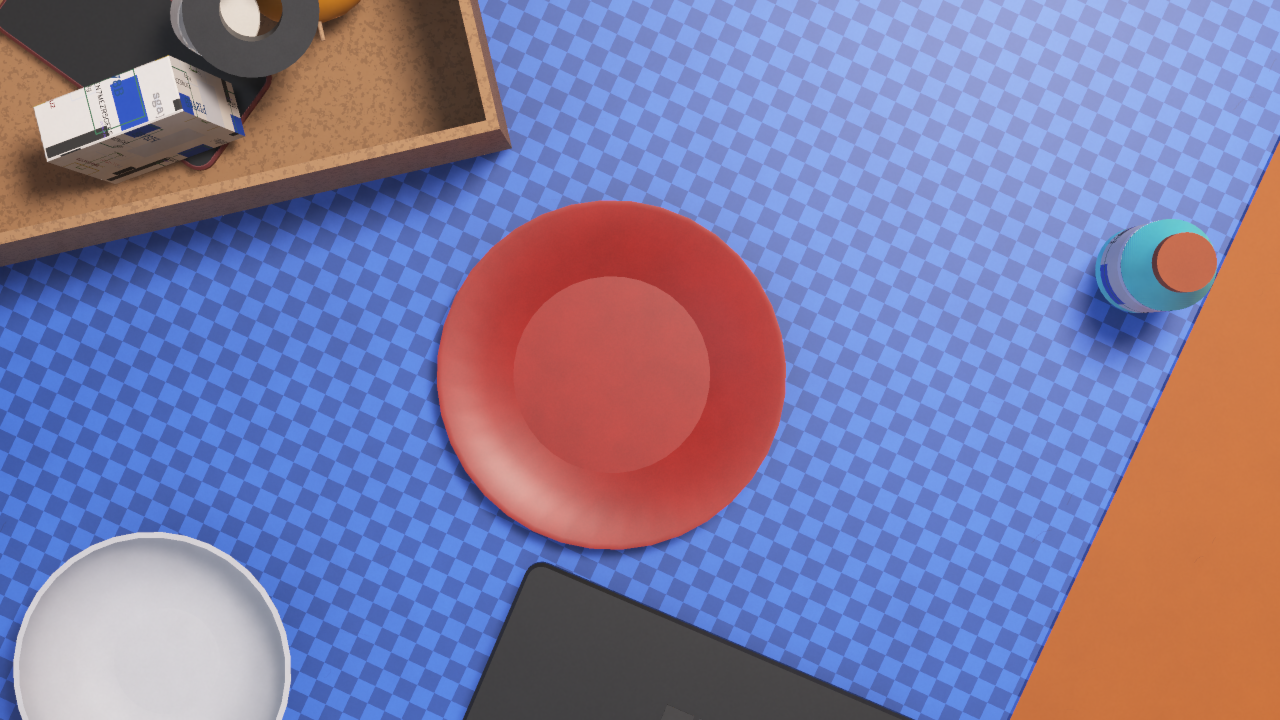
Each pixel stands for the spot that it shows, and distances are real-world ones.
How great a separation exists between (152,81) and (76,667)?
1.071 feet

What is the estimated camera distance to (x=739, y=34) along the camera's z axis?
1.369 m

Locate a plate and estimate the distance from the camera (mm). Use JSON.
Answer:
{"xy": [611, 374], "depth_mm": 1366}

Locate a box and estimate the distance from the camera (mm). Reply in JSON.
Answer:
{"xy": [139, 120], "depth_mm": 1276}

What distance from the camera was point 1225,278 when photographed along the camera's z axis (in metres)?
2.108

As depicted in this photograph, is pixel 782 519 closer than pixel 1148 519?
Yes

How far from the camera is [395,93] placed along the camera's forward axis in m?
1.366

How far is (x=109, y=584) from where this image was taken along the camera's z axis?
4.455 ft

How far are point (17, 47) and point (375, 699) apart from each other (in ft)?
1.336

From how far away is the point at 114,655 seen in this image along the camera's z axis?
136.6 centimetres

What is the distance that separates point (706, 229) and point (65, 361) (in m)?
0.359

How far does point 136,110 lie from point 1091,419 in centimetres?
53.8

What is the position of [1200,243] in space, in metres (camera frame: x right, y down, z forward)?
(0.280, -0.058, 1.248)

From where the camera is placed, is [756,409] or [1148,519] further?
[1148,519]

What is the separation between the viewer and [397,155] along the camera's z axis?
1.264m

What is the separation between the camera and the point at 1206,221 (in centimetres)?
137.0

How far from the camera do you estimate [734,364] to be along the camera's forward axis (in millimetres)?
1360

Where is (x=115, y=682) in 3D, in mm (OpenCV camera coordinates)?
(-287, 176, 1366)
